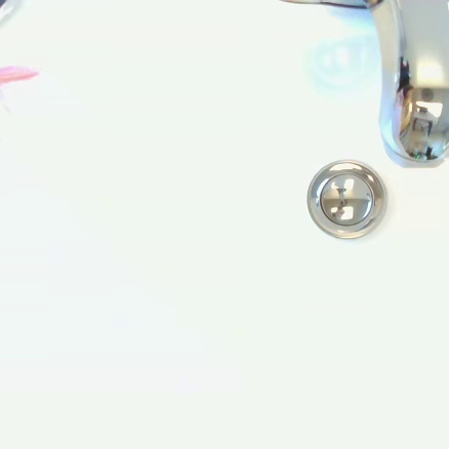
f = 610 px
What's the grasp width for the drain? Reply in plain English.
roughly 5.8 cm
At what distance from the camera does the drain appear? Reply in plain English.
Close to 46.2 cm.
